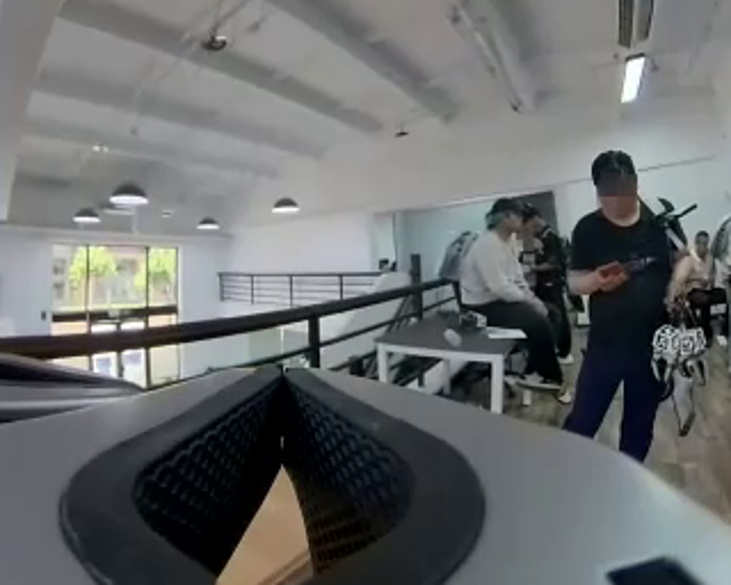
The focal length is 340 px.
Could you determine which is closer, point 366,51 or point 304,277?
point 366,51

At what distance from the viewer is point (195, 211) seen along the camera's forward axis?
20.146ft

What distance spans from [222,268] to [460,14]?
6073mm

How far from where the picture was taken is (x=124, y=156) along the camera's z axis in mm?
5024

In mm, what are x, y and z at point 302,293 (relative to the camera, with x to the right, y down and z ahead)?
(-1135, 41, 6314)

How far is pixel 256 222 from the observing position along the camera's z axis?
6451mm

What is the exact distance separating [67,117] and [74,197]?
7.477 ft

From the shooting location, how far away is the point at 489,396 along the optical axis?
3119 millimetres

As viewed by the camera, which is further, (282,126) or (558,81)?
(282,126)

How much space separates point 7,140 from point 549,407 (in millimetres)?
4540

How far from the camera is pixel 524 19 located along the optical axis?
9.050ft

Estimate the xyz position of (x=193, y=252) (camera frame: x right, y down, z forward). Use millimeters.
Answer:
(-3435, -696, 6317)

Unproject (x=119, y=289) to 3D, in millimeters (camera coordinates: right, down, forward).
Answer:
(-4603, 152, 5565)

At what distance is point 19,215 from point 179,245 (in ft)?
10.69

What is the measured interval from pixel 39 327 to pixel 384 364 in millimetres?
6619

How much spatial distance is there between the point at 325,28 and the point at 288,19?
393mm

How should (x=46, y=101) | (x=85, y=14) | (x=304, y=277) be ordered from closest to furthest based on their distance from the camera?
(x=85, y=14), (x=46, y=101), (x=304, y=277)

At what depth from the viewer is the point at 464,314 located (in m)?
2.44

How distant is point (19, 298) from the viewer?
446.7cm

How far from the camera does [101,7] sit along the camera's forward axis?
1.78 metres

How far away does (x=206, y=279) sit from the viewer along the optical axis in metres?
6.51

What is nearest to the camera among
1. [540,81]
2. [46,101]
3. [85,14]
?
[85,14]

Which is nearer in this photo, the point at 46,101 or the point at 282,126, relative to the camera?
the point at 46,101
